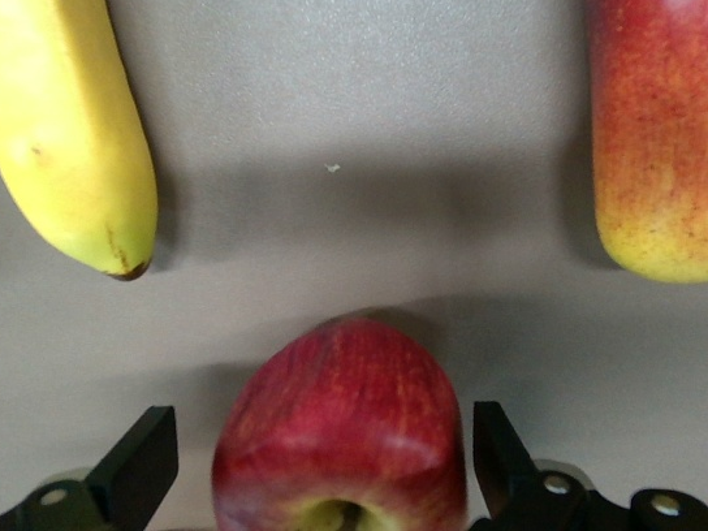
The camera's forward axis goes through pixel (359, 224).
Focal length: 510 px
Locate the banana relative to the gripper fingertips. Express the answer as x, y, z in millimeters on the camera axes x right, y down, z forward.

[-69, -107, -45]

What are the camera-frame x, y, z coordinates of the apple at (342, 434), in millimeters? The axes are x right, y down, z forward.

[-4, 47, 113]

